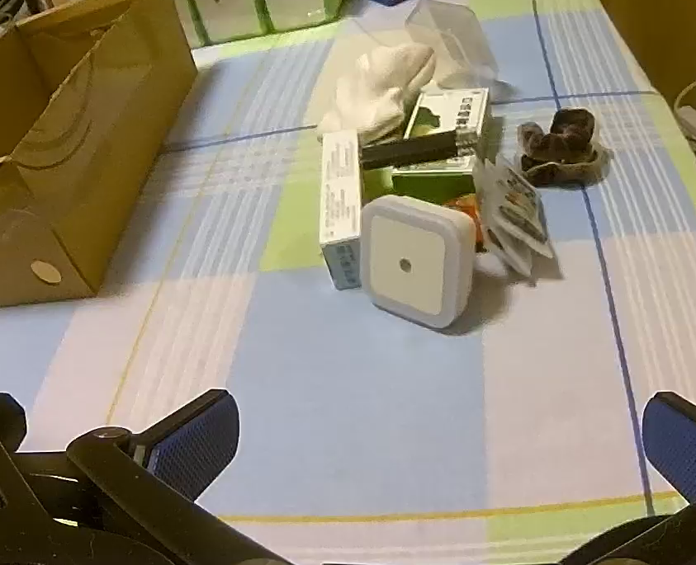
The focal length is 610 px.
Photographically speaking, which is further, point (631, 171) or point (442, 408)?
point (631, 171)

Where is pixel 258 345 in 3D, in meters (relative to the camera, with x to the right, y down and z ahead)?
(-0.056, 0.039, 0.378)

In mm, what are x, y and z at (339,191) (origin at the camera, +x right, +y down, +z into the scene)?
(-6, -58, 398)

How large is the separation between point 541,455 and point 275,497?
0.135m

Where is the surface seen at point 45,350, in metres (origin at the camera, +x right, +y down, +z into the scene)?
(-0.225, 0.051, 0.419)

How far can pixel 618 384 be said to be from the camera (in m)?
0.297

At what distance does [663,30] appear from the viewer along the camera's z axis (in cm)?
86.0

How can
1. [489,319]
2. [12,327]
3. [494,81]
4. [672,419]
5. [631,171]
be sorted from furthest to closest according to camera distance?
1. [494,81]
2. [12,327]
3. [631,171]
4. [489,319]
5. [672,419]

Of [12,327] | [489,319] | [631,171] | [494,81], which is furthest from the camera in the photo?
[494,81]

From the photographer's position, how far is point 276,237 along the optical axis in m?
0.446

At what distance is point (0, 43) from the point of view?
59.8cm

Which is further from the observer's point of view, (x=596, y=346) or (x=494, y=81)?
(x=494, y=81)

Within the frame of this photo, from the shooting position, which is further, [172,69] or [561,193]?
[172,69]

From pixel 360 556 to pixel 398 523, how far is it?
0.080 ft

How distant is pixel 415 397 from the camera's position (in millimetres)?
325

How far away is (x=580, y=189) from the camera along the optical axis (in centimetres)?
40.7

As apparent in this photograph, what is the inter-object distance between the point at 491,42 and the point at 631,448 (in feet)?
1.469

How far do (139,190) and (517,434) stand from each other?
0.394m

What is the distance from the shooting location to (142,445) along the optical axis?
0.311 feet

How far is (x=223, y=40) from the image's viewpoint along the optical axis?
71.7cm

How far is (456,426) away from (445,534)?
0.059m

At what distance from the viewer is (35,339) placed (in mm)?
430

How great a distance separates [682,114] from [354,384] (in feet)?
2.512
